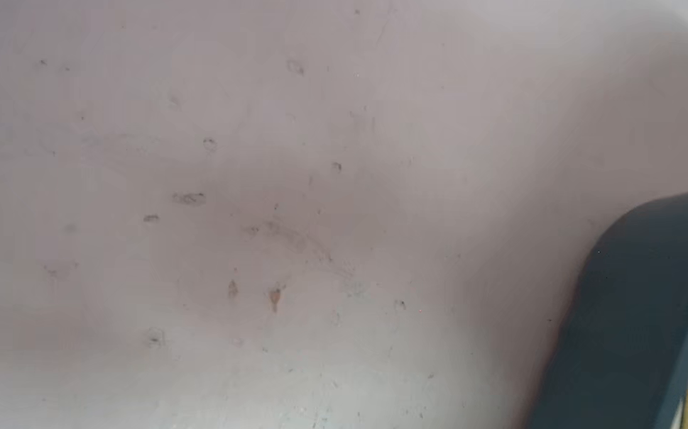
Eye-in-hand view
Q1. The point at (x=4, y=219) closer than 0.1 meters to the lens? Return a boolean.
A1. False

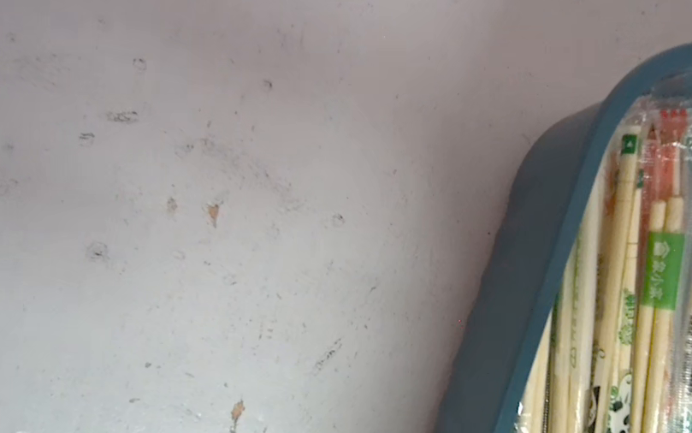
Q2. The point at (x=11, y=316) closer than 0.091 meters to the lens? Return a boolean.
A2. False

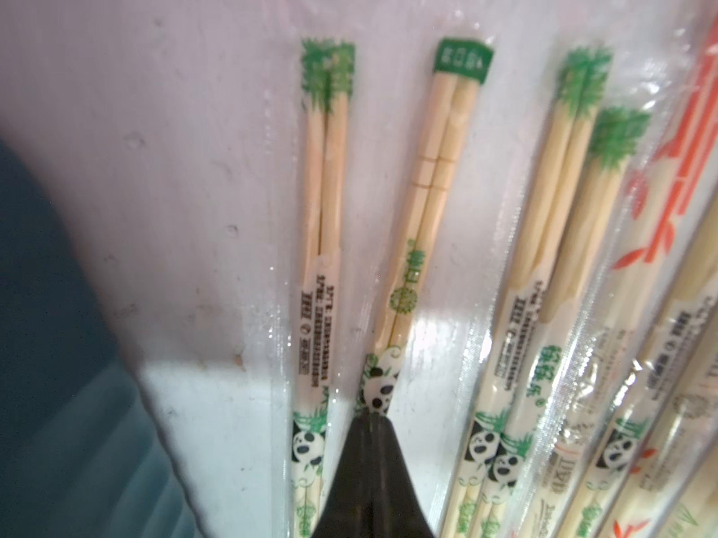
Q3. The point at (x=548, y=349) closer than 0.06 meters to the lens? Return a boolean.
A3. False

